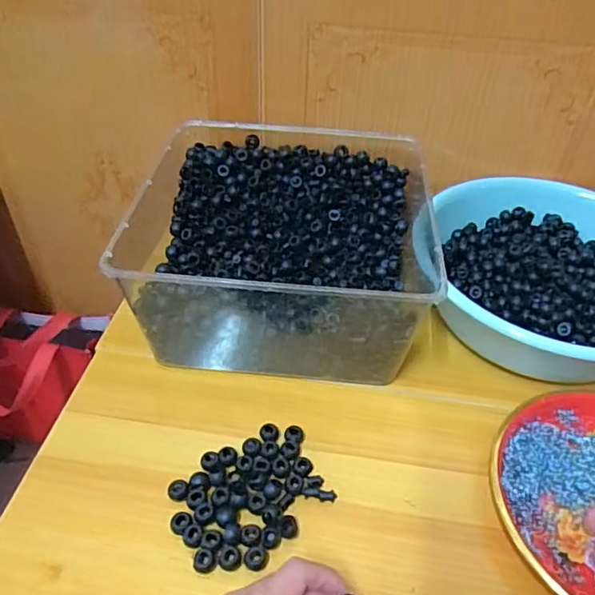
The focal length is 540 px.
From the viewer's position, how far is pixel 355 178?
63.8 centimetres

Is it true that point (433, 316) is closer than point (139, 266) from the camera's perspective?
Yes

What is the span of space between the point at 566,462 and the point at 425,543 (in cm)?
15.0

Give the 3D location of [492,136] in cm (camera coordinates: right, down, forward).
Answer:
(22.9, -19.0, 64.1)

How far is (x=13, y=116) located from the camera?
678 millimetres

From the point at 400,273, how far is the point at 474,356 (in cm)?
11.9

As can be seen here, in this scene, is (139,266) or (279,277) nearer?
(279,277)

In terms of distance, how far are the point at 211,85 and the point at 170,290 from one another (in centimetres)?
26.3

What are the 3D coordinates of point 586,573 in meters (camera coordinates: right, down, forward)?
(0.225, 0.215, 0.424)

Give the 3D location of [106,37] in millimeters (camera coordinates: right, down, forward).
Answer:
(-209, -285, 595)

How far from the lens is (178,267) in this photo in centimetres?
56.3

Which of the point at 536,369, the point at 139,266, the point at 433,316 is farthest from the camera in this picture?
the point at 139,266

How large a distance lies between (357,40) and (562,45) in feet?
0.680

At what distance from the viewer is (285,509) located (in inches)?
17.73

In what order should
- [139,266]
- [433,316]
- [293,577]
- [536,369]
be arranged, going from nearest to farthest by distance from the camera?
[293,577] → [536,369] → [433,316] → [139,266]

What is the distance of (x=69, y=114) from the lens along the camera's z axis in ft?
2.190

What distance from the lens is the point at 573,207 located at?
0.648 meters

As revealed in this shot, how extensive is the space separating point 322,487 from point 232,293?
0.193 metres

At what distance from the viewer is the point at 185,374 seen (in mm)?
576

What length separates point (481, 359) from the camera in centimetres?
57.9

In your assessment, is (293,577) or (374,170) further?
(374,170)

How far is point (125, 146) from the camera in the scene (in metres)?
0.697

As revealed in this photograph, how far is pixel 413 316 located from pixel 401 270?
0.364ft
